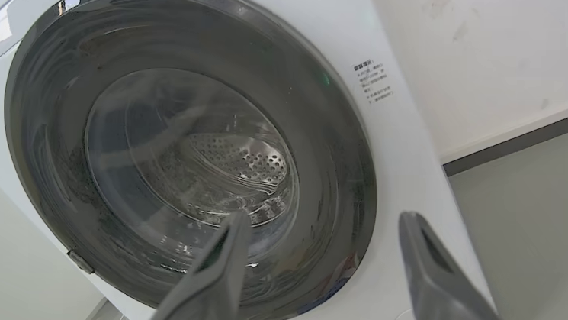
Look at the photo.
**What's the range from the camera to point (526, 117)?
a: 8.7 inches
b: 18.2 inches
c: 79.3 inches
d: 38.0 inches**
d

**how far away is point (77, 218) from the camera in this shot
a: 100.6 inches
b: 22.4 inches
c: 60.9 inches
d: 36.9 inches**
b

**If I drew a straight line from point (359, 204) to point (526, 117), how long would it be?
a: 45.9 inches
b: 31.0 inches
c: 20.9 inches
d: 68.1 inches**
b

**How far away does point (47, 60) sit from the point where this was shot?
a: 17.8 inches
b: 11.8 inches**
a

